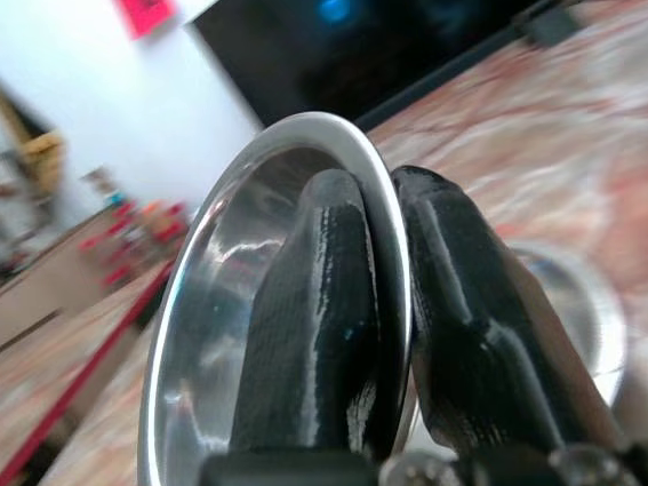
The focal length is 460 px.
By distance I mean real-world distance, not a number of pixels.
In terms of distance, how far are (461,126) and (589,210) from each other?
344mm

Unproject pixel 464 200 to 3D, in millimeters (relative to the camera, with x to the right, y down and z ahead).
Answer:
(23, -7, 75)

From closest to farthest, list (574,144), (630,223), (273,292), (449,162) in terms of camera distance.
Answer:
(273,292) < (630,223) < (574,144) < (449,162)

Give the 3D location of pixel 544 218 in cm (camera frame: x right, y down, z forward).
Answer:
(16.4, -1.8, 33.9)

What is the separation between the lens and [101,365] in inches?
27.42

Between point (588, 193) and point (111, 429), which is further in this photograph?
point (111, 429)

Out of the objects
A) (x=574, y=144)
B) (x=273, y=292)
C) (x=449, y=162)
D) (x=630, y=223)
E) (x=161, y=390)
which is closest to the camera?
(x=273, y=292)

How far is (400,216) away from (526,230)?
299mm

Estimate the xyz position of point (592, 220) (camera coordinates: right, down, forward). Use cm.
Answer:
(18.1, -1.6, 30.6)

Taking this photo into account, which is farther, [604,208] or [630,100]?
[630,100]

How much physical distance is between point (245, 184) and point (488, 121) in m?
0.500

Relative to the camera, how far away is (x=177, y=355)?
0.565ft

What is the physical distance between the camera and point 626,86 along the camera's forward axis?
43.4 centimetres

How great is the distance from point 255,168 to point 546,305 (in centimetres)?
11.3

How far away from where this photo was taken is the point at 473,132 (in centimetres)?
58.4

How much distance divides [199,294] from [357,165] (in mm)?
105

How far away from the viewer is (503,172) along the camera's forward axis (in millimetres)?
440

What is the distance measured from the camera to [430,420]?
0.068m

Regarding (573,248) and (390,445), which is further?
(573,248)

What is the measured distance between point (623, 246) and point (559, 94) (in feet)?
1.030

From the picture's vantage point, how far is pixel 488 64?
32.96 inches

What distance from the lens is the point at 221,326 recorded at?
175 millimetres

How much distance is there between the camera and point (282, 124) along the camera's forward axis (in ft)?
0.469
